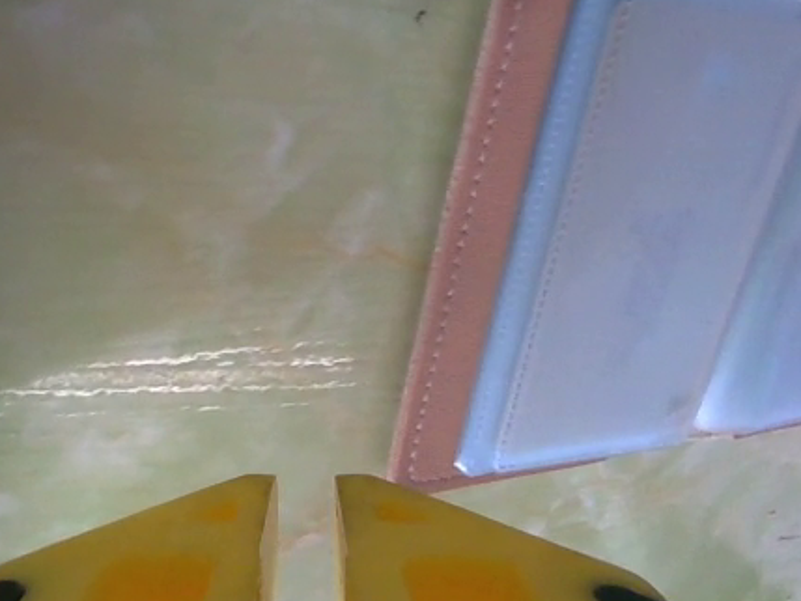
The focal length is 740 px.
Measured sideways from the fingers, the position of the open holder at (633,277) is 60 mm to the right.
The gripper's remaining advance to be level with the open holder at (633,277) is 47 mm.
